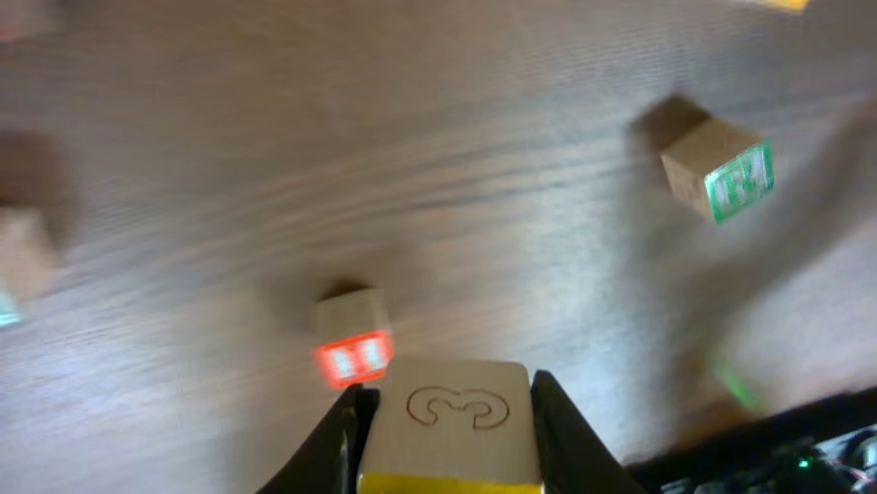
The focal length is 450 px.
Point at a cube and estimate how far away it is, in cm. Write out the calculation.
Location: (720, 159)
Endpoints: (694, 130), (747, 206)
Size in pixels = √((747 - 694)² + (206 - 130)²) = 93 px
Real size ≈ 4.3 cm
Distance from the camera = focal length × real size / size in pixels = 450 × 4.3 / 93 = 20.8 cm
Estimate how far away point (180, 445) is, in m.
0.247
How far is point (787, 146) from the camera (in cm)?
23.2
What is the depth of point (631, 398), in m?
0.337
